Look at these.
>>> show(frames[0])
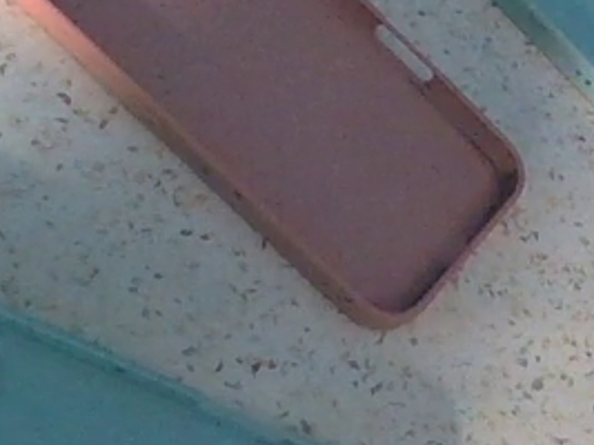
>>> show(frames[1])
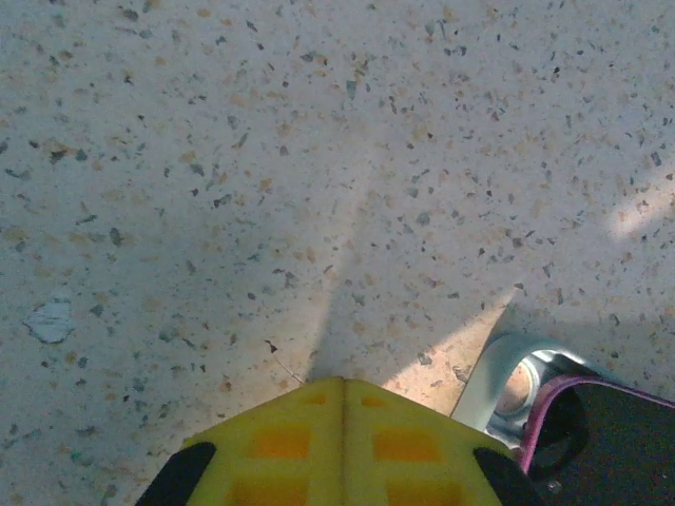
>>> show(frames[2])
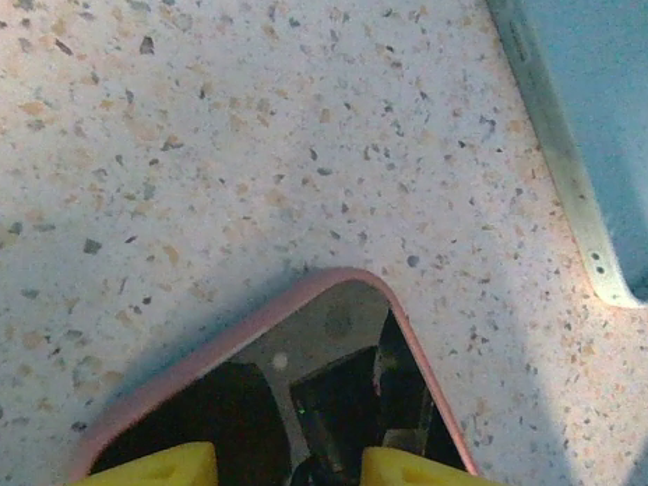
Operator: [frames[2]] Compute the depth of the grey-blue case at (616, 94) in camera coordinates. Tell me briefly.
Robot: 6.8 inches or so.
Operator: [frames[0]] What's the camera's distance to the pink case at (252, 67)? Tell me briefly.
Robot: Approximately 9.7 inches.
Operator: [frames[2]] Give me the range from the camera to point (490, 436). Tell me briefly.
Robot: It's roughly 5.7 inches from the lens.
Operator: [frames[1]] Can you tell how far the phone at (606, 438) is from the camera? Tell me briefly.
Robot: That's 4.3 inches.
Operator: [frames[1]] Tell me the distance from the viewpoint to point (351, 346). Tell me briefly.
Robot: 3.8 inches, roughly.
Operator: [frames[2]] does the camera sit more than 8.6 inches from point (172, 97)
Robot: No
